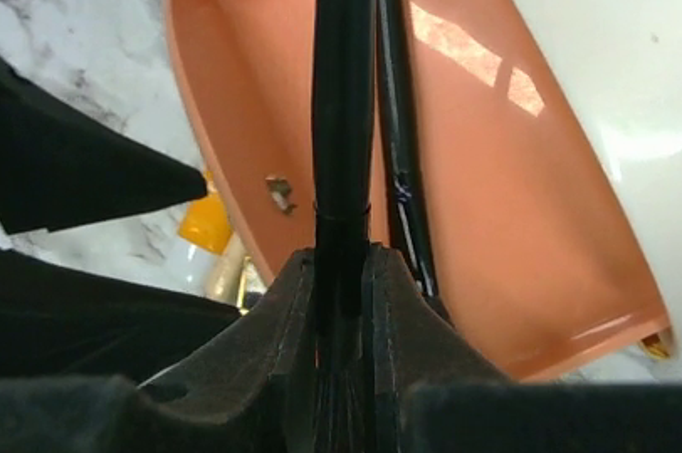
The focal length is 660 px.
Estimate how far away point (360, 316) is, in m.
0.134
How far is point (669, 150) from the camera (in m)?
0.163
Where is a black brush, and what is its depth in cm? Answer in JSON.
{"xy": [343, 88], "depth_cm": 11.8}
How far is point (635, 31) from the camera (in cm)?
16.2
